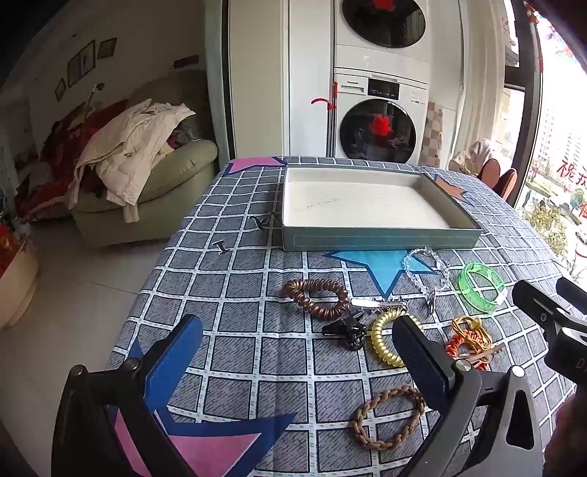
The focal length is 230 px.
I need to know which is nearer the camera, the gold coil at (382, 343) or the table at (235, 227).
the gold coil
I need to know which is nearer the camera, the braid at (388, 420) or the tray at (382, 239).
the braid
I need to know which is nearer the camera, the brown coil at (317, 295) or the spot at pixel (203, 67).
the brown coil at (317, 295)
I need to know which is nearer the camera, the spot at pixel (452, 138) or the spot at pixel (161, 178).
the spot at pixel (161, 178)
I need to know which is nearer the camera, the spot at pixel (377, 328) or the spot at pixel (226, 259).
the spot at pixel (377, 328)
